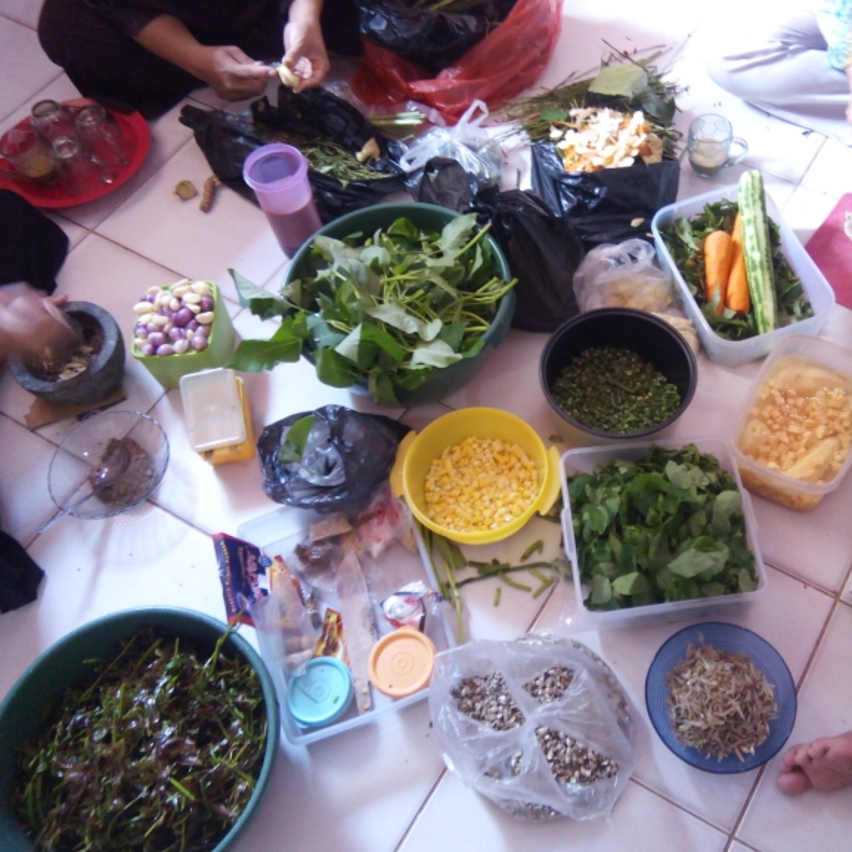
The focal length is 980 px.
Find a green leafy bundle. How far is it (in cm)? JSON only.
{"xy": [381, 306], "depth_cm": 120.6}
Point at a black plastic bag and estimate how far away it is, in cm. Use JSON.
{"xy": [307, 123], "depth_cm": 151.1}
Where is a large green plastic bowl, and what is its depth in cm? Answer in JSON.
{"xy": [427, 223], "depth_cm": 137.5}
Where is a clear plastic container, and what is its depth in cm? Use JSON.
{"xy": [378, 586], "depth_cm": 123.1}
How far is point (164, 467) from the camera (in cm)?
129.9
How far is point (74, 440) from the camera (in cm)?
130.0
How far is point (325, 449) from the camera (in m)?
1.21
